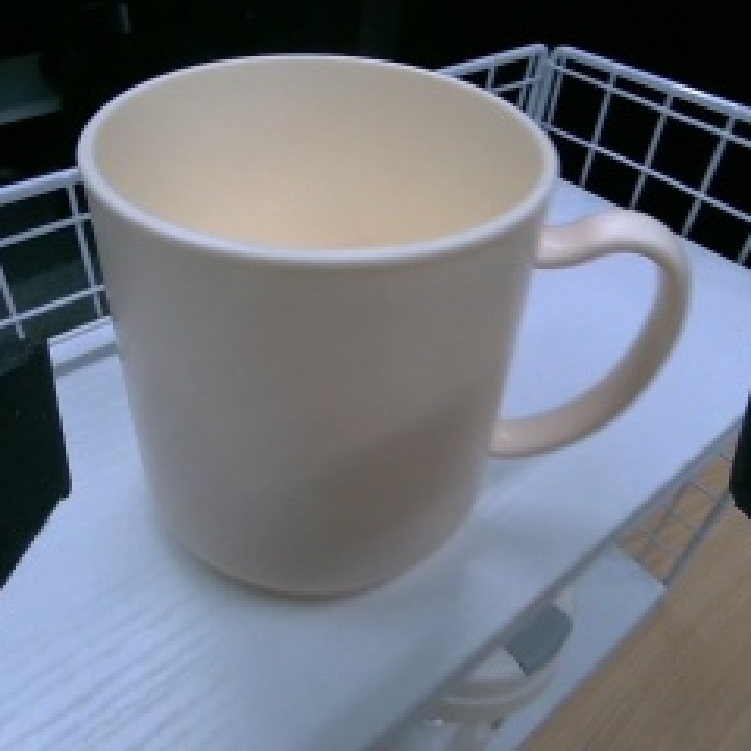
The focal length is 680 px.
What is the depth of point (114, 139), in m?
0.122
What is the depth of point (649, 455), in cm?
18.4
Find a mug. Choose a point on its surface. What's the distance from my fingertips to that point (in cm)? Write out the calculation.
Where the fingertips would meet: at (380, 346), depth ≈ 10.8 cm
Mug: at (320, 186), depth ≈ 15.8 cm
Forward = object depth - fingertip depth = 15.8 - 10.8 = 5.0 cm
Right of the fingertips ≈ -1.2 cm
Down from the fingertips ≈ -3.9 cm
Distance = √(forward² + right² + down²) = √(5.0² + (-1.2)² + (-3.9)²) = 6.5 cm
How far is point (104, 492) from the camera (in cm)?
16.6
